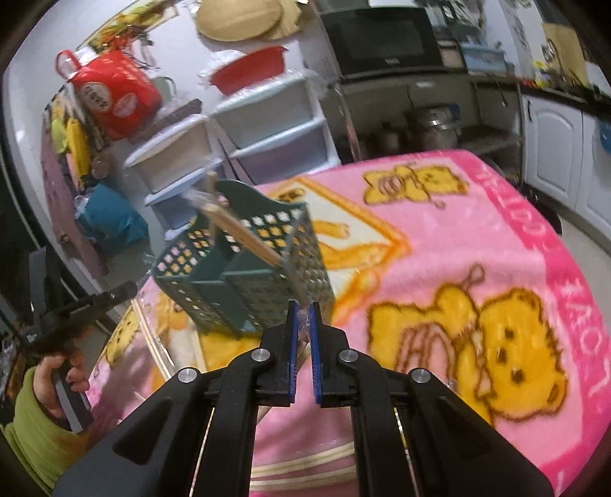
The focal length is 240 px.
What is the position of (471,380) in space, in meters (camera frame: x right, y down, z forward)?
(0.142, 0.108, 0.136)

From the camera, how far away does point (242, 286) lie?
187mm

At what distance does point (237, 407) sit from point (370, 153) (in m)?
1.091

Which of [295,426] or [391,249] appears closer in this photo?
[295,426]

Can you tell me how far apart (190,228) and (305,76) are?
0.597m

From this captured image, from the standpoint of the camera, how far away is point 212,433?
4.4cm

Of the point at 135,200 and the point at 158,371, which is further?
the point at 135,200

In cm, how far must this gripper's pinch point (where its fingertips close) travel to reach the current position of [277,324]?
9.9

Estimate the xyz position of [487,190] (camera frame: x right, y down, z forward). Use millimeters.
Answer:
(327, -108, 312)

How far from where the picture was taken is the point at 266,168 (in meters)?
0.752

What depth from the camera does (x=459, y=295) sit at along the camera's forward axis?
0.204m

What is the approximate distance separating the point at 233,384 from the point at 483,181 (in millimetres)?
490

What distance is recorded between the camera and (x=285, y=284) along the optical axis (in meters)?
0.171

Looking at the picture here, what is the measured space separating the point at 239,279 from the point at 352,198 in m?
0.316

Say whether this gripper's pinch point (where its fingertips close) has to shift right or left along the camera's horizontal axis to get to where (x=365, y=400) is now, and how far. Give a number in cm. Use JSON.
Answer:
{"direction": "right", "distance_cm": 1.7}

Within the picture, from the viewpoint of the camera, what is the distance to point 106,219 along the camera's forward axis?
76.2cm

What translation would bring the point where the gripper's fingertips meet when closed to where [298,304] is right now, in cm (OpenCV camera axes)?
(-0.4, -0.9, -1.1)

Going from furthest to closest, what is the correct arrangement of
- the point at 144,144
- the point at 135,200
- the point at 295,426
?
the point at 135,200 > the point at 144,144 > the point at 295,426

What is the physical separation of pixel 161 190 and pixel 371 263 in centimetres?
76.0

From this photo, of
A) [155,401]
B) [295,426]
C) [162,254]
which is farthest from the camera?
[162,254]

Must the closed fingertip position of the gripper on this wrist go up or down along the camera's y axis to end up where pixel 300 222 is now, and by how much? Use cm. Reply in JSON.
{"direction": "up", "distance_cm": 6.0}

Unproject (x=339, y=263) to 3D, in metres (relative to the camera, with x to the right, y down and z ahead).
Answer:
(0.048, 0.016, 0.307)

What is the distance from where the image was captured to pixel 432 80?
0.583 metres

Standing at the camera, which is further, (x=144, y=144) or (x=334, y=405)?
(x=144, y=144)

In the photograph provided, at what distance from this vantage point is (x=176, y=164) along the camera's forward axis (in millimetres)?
675

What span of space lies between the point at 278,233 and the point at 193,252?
0.127 meters

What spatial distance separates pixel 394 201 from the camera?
1.256 ft
